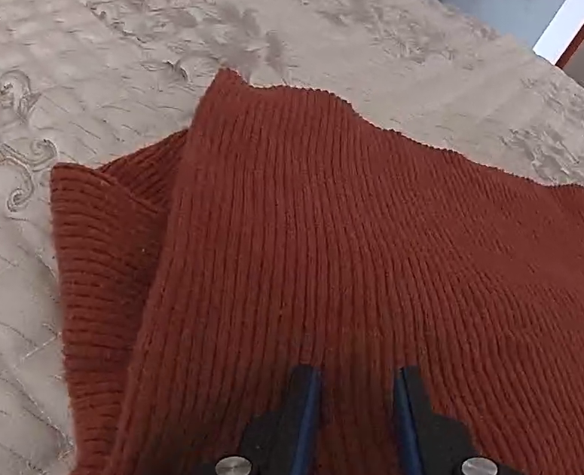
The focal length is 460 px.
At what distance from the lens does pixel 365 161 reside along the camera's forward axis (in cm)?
19.4

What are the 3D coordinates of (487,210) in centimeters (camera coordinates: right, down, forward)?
(9.3, -1.3, 20.7)

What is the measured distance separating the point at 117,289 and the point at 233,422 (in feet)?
0.155

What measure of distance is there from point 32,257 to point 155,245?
0.043m

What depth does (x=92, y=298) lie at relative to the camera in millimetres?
114

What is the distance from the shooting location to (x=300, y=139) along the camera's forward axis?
0.612 ft

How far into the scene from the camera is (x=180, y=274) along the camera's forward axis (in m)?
0.124

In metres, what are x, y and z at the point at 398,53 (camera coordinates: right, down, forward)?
(0.082, -0.150, 0.348)

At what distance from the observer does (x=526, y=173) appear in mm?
288

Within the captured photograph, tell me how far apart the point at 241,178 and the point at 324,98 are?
0.079m

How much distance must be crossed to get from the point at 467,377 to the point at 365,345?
35mm

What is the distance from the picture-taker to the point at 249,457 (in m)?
0.081

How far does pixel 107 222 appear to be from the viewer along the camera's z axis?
12.9cm

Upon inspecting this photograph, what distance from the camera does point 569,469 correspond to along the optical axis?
0.380 ft

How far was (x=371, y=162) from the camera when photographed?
0.196 m

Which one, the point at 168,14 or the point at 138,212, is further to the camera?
the point at 168,14

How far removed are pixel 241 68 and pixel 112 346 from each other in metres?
0.184

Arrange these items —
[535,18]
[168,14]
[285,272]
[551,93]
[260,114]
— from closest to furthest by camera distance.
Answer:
[285,272], [260,114], [168,14], [551,93], [535,18]

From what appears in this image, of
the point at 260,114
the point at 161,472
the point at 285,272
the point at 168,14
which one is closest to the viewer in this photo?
the point at 161,472

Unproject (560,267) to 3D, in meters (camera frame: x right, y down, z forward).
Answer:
(0.127, 0.014, 0.195)

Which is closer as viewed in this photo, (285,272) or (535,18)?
(285,272)

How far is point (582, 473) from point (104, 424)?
0.144m

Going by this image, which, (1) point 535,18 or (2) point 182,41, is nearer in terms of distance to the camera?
(2) point 182,41
